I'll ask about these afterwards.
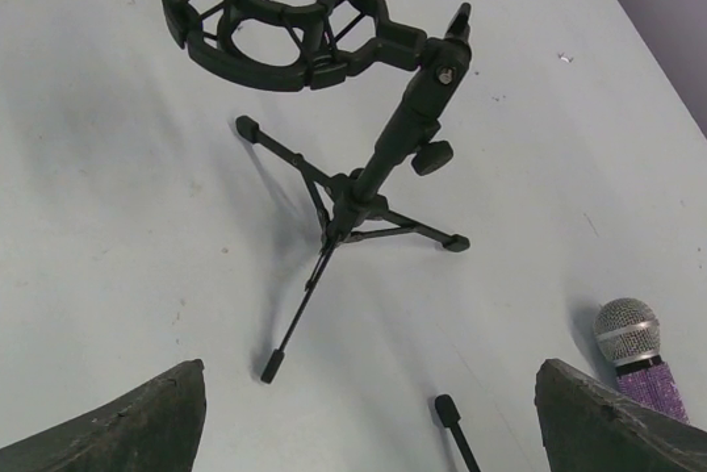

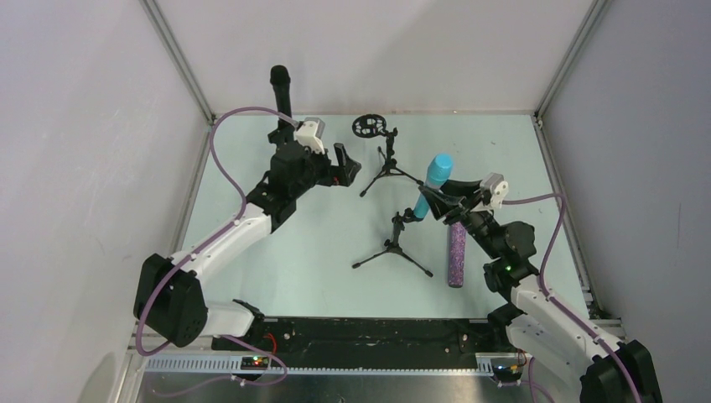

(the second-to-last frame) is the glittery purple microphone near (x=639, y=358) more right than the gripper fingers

yes

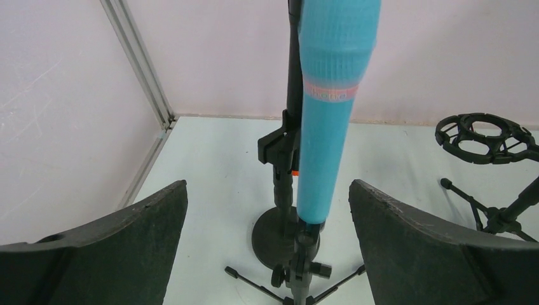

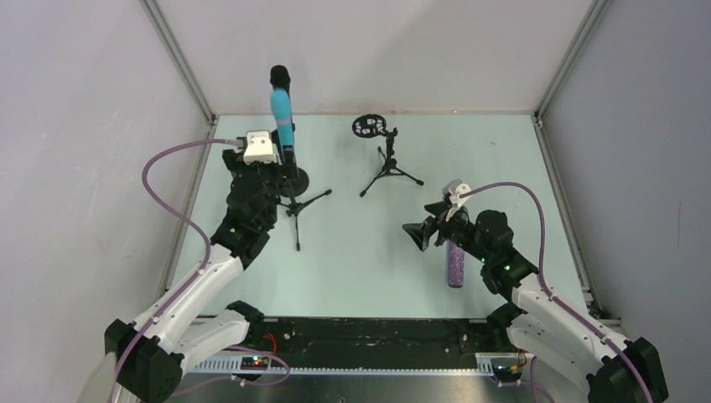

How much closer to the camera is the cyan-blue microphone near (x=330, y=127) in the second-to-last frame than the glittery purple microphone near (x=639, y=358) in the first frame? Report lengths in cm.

24.8 cm

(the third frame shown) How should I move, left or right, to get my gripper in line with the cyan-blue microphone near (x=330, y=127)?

right

